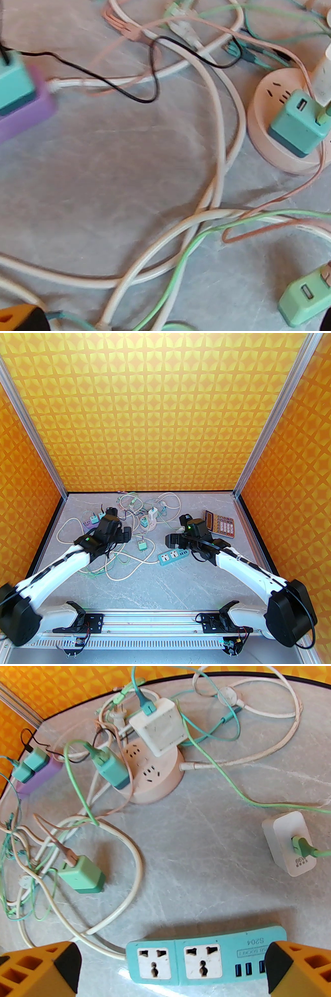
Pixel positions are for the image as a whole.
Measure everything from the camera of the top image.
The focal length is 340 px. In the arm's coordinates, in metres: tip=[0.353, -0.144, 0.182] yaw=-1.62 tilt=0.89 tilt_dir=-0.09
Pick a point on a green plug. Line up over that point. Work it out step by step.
Green plug: pixel (304, 298)
Spot straight below the gripper: (147, 300)
Error right in the picture ≈ 0.103 m
Error up in the picture ≈ -0.005 m
Picture right, in the arm's axes = (cos(yaw), sin(yaw)) = (cos(-1.62), sin(-1.62)) = (-0.049, -0.999)
Picture up, in the arm's axes = (-sin(yaw), cos(yaw)) = (0.999, -0.049)
Move = error right * picture right + error up * picture up = 0.103 * (-0.049, -0.999) + (-0.005) * (0.999, -0.049) = (-0.010, -0.103) m
Target = tip + move = (0.353, -0.144) + (-0.010, -0.103) = (0.343, -0.247) m
Distance to move = sqrt((-0.010)^2 + (-0.103)^2) = 0.103 m
Lined up before moving (within 0.02 m)? 0.103 >= 0.02, so no
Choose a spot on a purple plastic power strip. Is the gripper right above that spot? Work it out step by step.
Purple plastic power strip: pixel (3, 129)
Spot straight below the gripper: (147, 300)
Error right in the picture ≈ -0.134 m
Error up in the picture ≈ 0.139 m
Picture right, in the arm's axes = (cos(yaw), sin(yaw)) = (cos(-1.62), sin(-1.62)) = (-0.049, -0.999)
Picture up, in the arm's axes = (-sin(yaw), cos(yaw)) = (0.999, -0.049)
Move = error right * picture right + error up * picture up = -0.134 * (-0.049, -0.999) + 0.139 * (0.999, -0.049) = (0.145, 0.127) m
Target = tip + move = (0.353, -0.144) + (0.145, 0.127) = (0.498, -0.017) m
Distance to move = sqrt(0.145^2 + 0.127^2) = 0.193 m
Lined up (within 0.02 m)? 0.193 >= 0.02, so no
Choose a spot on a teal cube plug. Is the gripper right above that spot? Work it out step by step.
Teal cube plug: pixel (3, 84)
Spot straight below the gripper: (147, 300)
Error right in the picture ≈ -0.120 m
Error up in the picture ≈ 0.153 m
Picture right, in the arm's axes = (cos(yaw), sin(yaw)) = (cos(-1.62), sin(-1.62)) = (-0.049, -0.999)
Picture up, in the arm's axes = (-sin(yaw), cos(yaw)) = (0.999, -0.049)
Move = error right * picture right + error up * picture up = -0.120 * (-0.049, -0.999) + 0.153 * (0.999, -0.049) = (0.159, 0.112) m
Target = tip + move = (0.353, -0.144) + (0.159, 0.112) = (0.512, -0.032) m
Distance to move = sqrt(0.159^2 + 0.112^2) = 0.194 m
Lined up (within 0.02 m)? 0.194 >= 0.02, so no
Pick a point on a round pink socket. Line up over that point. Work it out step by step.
Round pink socket: pixel (274, 89)
Spot straight below the gripper: (147, 300)
Error right in the picture ≈ 0.111 m
Error up in the picture ≈ 0.178 m
Picture right, in the arm's axes = (cos(yaw), sin(yaw)) = (cos(-1.62), sin(-1.62)) = (-0.049, -0.999)
Picture up, in the arm's axes = (-sin(yaw), cos(yaw)) = (0.999, -0.049)
Move = error right * picture right + error up * picture up = 0.111 * (-0.049, -0.999) + 0.178 * (0.999, -0.049) = (0.172, -0.120) m
Target = tip + move = (0.353, -0.144) + (0.172, -0.120) = (0.525, -0.264) m
Distance to move = sqrt(0.172^2 + (-0.120)^2) = 0.210 m
Lined up before moving (within 0.02 m)? 0.210 >= 0.02, so no
